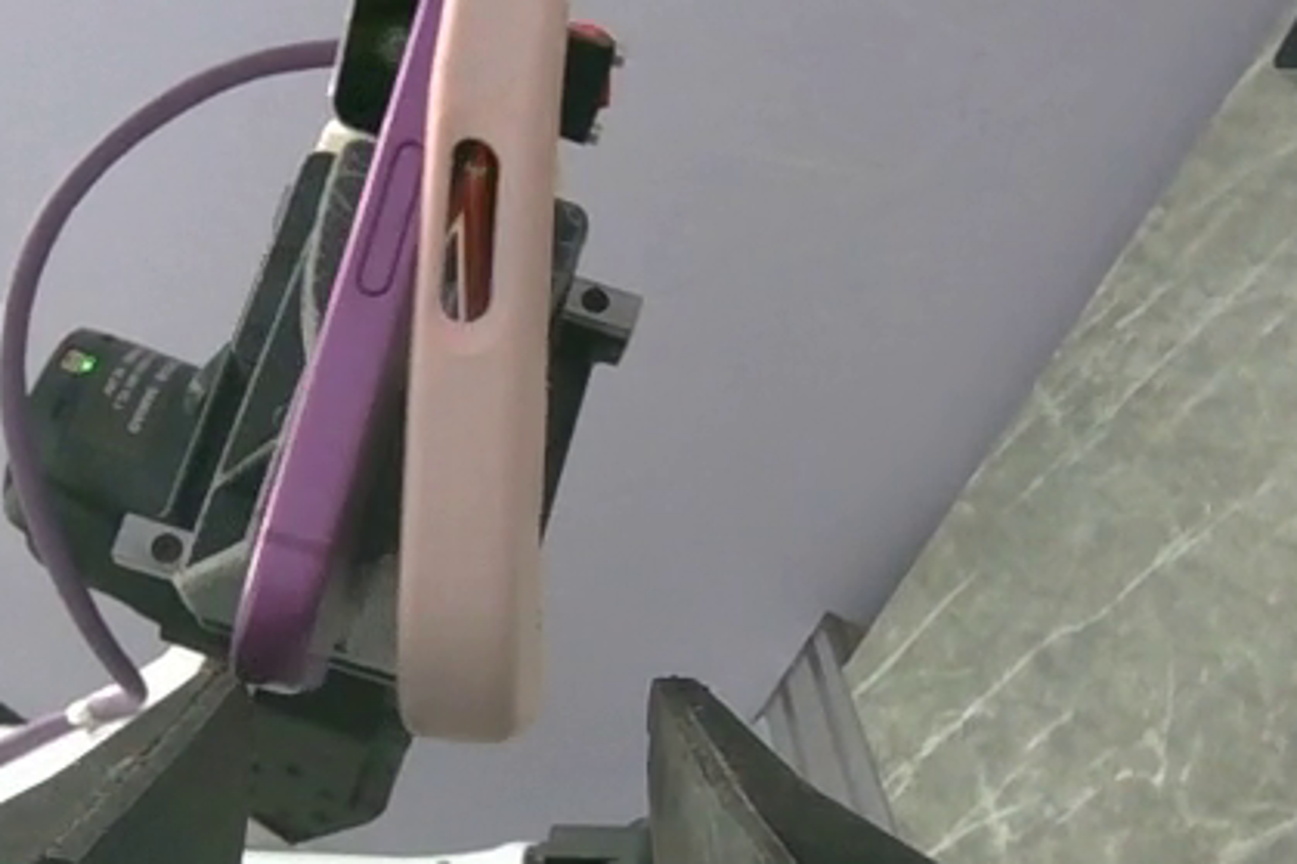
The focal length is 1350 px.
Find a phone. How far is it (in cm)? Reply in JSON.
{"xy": [493, 106], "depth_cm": 14.2}
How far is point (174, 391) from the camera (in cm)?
34.4
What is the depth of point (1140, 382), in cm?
56.6
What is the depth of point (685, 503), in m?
0.742
